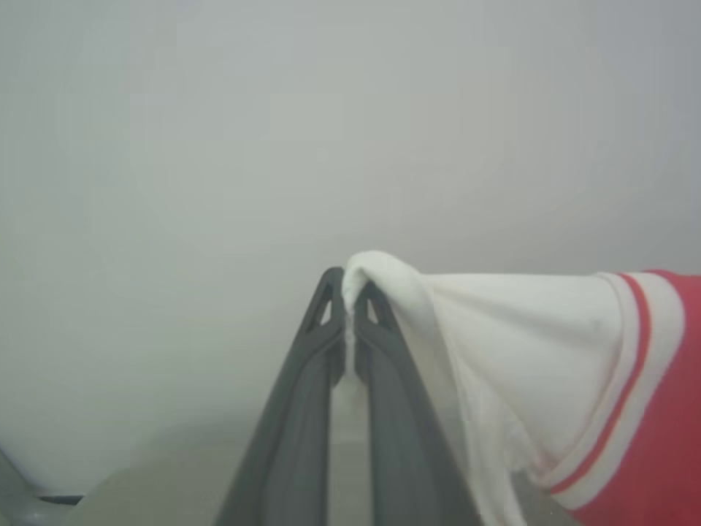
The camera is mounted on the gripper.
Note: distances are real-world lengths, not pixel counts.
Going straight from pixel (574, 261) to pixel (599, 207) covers 0.070 m.
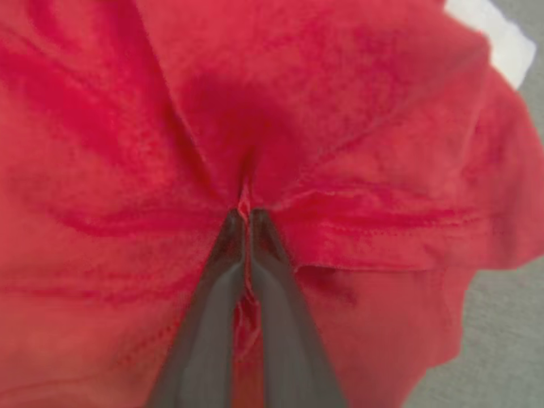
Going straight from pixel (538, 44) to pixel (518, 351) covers 0.152 m.
